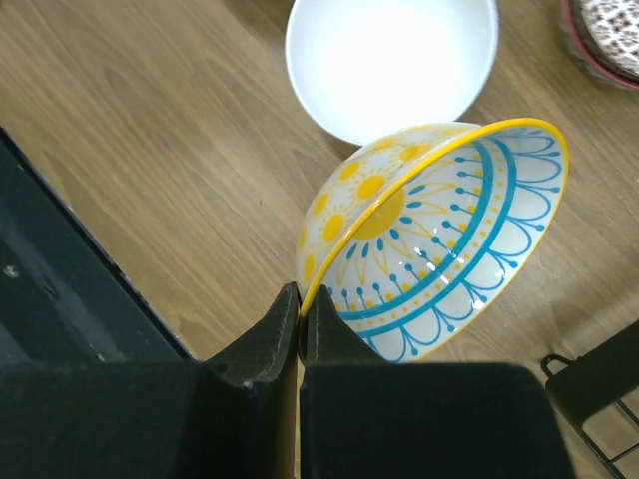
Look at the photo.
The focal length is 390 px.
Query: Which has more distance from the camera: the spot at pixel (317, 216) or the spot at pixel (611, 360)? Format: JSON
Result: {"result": "spot at pixel (611, 360)"}
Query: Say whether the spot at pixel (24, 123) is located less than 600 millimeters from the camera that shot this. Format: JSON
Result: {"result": true}
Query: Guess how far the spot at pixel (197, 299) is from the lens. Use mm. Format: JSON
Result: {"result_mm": 332}
